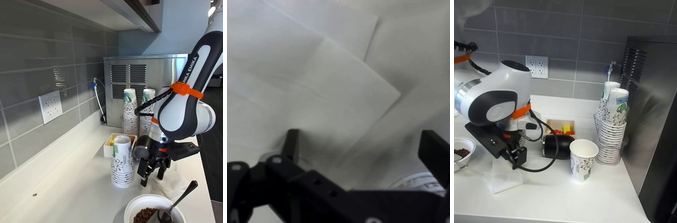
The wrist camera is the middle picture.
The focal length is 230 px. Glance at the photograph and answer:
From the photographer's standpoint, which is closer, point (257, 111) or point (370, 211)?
point (370, 211)

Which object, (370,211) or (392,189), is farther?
(392,189)

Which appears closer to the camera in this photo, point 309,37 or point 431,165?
point 309,37

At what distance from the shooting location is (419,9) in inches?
5.76

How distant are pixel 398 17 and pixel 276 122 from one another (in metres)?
0.10

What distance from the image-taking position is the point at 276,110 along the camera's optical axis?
14.1cm

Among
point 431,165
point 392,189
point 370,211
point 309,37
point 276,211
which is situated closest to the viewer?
point 370,211

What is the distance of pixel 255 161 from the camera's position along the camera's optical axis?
0.493 ft

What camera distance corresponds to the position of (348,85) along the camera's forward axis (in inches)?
5.88

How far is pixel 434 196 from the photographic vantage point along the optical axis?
3.82 inches

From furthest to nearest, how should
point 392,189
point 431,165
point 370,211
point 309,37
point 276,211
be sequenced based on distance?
point 392,189 > point 431,165 > point 309,37 > point 276,211 > point 370,211

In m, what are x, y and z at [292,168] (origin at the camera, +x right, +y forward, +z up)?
(-0.022, 0.107, -0.027)

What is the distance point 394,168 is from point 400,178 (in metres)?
0.01

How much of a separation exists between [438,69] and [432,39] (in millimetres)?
22

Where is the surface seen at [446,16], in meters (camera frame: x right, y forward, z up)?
(0.069, 0.154, 0.061)

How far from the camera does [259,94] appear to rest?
0.439 feet

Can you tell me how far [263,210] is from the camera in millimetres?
167

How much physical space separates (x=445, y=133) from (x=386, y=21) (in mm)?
105

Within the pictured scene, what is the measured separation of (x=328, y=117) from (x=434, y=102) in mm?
81

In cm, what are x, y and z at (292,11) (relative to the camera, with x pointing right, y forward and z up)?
(-2.5, 12.3, 5.5)

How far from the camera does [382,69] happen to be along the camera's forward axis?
0.15 meters

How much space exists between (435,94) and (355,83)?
6.5cm

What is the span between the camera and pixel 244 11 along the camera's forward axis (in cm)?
11.6
